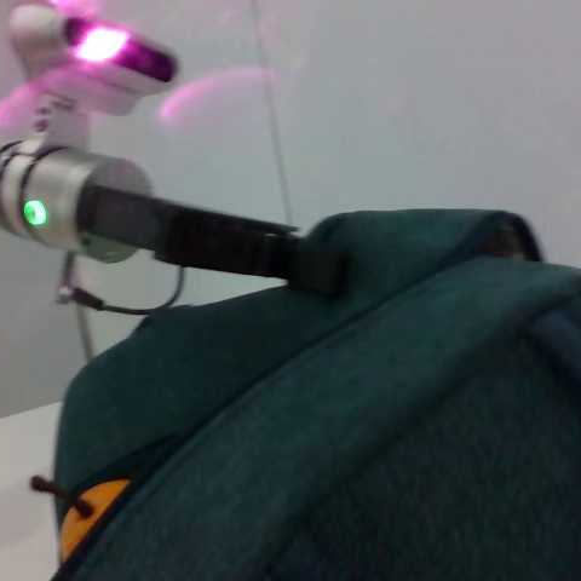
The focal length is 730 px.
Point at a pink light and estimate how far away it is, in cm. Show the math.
Pixel: (103, 42)
Edge pixels: (91, 61), (113, 29)
Size in pixels = √((113 - 91)² + (61 - 29)²) = 39 px
True size ≈ 2.0 cm
Distance from the camera = focal length · true size / size in pixels = 730 · 2.0 / 39 = 37.4 cm
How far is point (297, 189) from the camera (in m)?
0.714
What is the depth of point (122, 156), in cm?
100.4
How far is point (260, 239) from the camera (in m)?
0.308
